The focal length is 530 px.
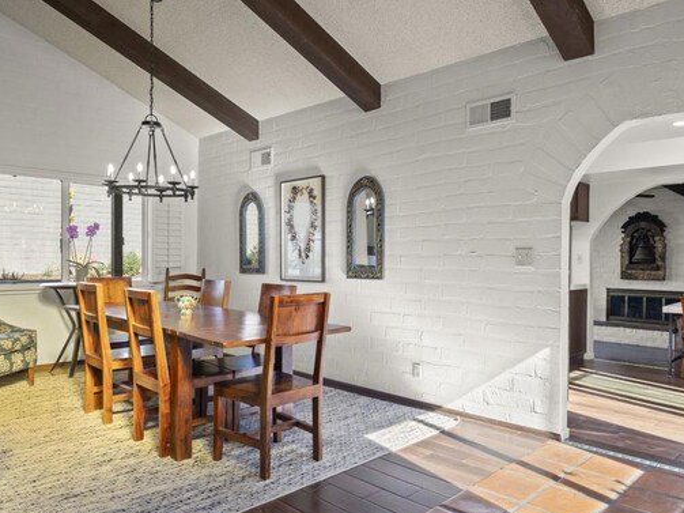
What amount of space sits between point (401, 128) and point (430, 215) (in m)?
0.77

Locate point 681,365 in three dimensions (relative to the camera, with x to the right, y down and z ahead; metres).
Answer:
(3.52, 1.12, 5.34)

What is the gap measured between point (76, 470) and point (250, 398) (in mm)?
1058

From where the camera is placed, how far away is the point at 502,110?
12.0 feet

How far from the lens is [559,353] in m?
3.35

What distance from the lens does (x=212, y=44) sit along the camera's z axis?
4729 mm

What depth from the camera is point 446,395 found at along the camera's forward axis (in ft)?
13.0

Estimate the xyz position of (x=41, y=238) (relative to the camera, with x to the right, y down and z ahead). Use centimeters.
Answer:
(-309, -18, 568)

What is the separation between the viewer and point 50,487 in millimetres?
2765

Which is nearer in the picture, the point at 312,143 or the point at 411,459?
the point at 411,459

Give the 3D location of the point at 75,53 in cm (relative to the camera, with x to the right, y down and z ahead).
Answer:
(-276, -210, 570)

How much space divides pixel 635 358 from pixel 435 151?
4.29m

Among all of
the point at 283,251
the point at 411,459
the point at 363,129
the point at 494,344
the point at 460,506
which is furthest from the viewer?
the point at 283,251

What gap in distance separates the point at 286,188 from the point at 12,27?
312cm

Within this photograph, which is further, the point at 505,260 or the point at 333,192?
the point at 333,192

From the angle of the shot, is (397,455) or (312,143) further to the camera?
(312,143)

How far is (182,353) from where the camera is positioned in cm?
311

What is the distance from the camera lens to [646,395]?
4543 mm

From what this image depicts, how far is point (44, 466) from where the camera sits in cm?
305

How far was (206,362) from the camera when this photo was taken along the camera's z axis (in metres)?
3.54

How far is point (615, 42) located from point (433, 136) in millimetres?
1386

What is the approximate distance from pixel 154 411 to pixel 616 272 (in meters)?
7.84

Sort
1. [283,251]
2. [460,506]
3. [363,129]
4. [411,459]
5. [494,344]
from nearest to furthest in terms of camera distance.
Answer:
[460,506]
[411,459]
[494,344]
[363,129]
[283,251]
